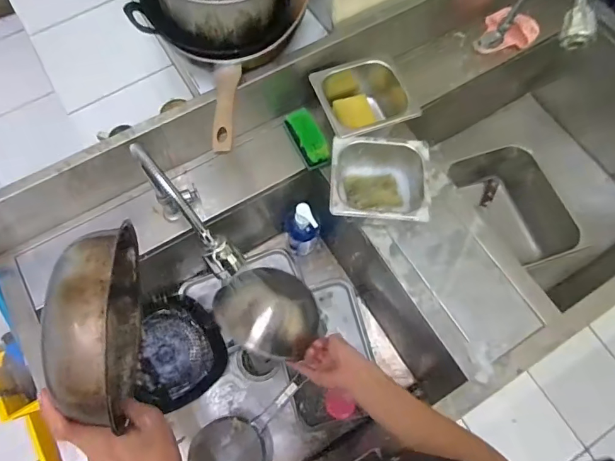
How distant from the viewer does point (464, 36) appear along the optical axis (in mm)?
1032

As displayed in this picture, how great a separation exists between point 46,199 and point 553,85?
1.363m

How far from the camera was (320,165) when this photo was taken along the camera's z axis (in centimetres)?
85.0

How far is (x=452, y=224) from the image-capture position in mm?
830

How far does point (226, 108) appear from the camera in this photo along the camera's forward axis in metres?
0.697

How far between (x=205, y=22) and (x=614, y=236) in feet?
3.897

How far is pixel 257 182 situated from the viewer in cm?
103.1

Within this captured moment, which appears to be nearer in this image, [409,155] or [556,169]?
[409,155]

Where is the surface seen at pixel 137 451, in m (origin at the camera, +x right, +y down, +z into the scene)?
(-0.180, 0.233, 0.429)

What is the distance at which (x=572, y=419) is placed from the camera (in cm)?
153.3

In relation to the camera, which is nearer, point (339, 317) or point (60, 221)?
point (60, 221)

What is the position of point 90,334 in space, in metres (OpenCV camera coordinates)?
(-0.184, 0.088, 0.343)

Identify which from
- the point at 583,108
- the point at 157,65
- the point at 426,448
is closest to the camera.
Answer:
the point at 426,448

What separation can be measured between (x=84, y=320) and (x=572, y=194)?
4.340 ft

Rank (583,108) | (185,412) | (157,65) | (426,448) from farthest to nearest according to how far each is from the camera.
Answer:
(583,108) > (157,65) > (185,412) > (426,448)

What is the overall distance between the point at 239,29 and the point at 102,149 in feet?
1.050

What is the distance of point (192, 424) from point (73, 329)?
71.5 cm

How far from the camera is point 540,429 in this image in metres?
1.487

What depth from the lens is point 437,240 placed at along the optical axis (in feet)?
2.700

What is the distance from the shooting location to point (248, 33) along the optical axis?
0.735 metres

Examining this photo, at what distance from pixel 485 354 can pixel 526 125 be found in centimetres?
81.7

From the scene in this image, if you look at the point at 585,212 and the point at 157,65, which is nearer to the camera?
the point at 157,65

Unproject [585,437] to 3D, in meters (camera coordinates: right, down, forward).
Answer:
(0.987, 0.736, 1.503)
